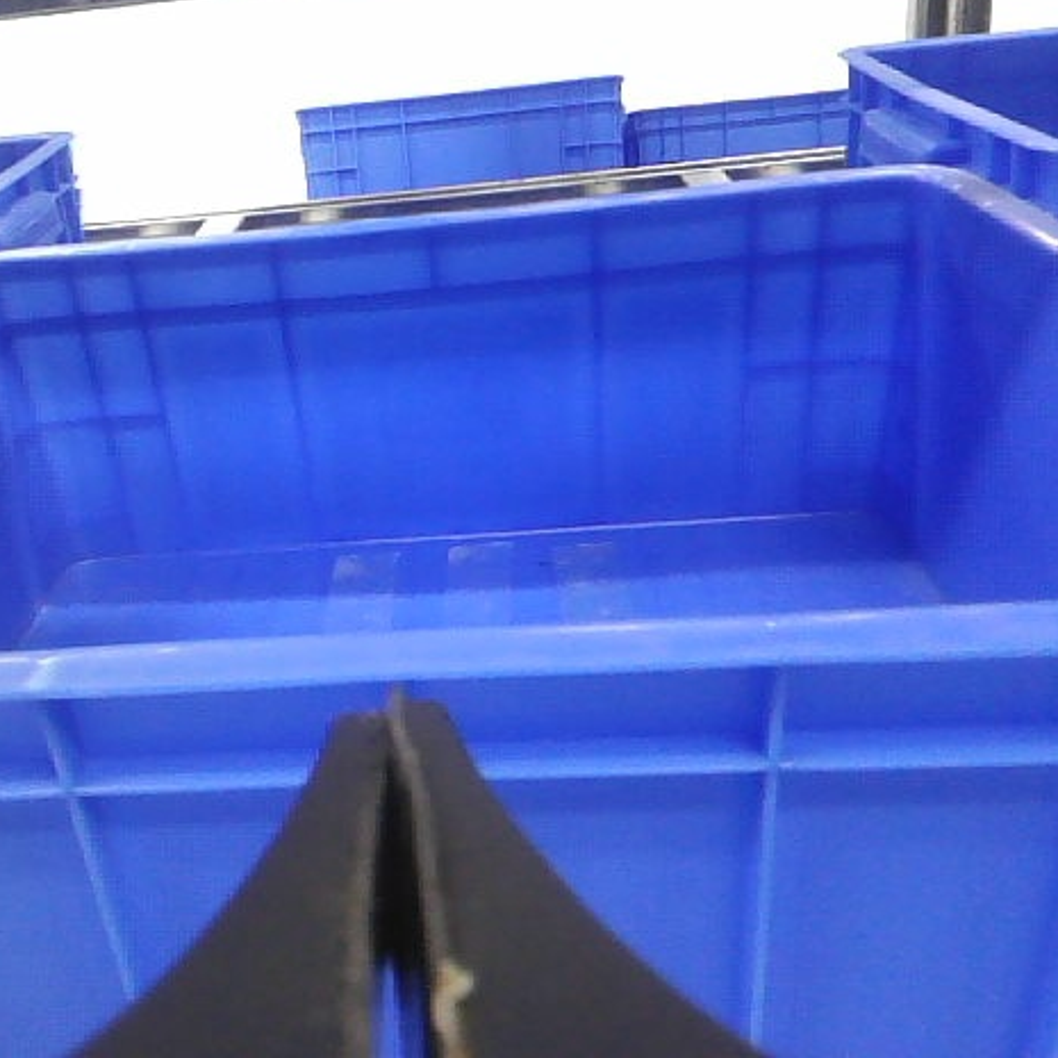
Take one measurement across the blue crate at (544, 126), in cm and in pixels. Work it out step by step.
Physical size ≈ 39.7 cm
Opposite edges: (303, 155), (622, 121)
Size in pixels = sqrt((622 - 303)^2 + (155 - 121)^2) = 321 px
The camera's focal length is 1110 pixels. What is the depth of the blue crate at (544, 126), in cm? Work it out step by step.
Depth = focal length * physical size / size in pixels = 1110 * 39.7 / 321 = 137.3 cm
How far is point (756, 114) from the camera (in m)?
1.61
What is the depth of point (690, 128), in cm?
162.4
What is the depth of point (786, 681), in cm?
19.8
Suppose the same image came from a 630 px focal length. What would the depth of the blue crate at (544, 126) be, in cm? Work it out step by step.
Depth = focal length * physical size / size in pixels = 630 * 39.7 / 321 = 77.9 cm
